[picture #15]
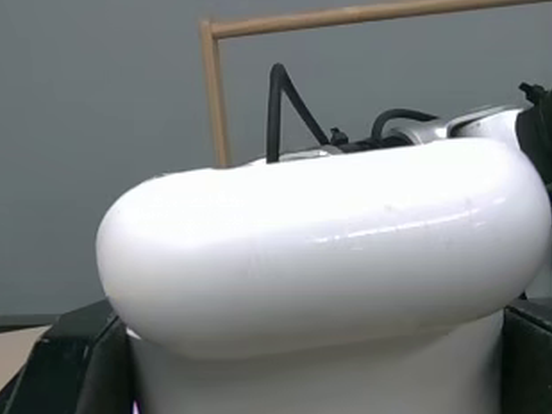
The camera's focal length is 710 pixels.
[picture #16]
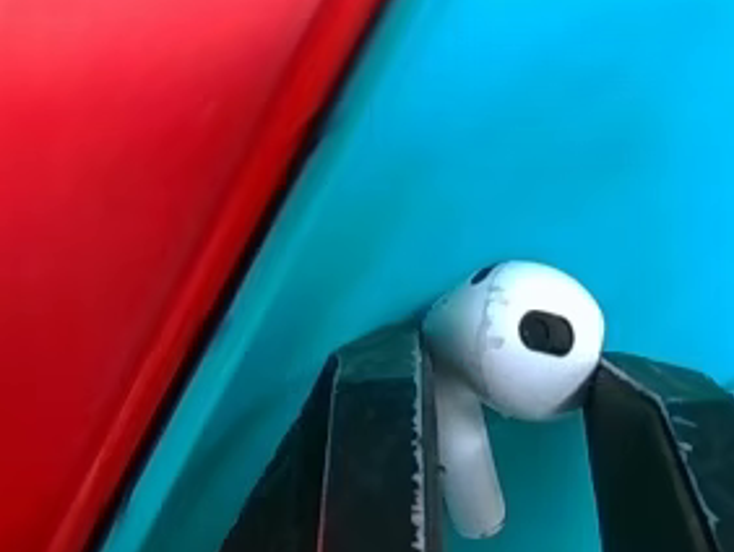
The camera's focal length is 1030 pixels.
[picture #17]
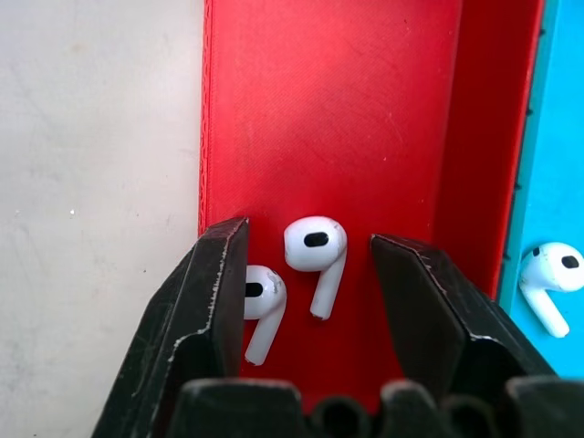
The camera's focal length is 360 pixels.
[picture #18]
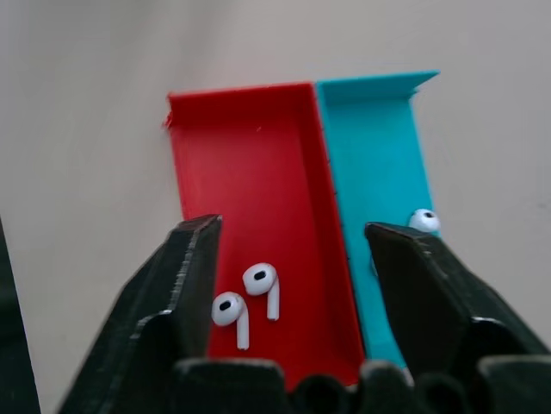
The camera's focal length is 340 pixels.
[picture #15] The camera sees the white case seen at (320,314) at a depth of 3 inches.
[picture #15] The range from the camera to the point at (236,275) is 3 inches.
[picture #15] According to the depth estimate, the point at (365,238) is 3 inches from the camera.
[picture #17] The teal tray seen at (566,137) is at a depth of 4 inches.
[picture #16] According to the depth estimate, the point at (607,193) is 4 inches from the camera.
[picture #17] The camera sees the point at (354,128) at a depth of 4 inches.
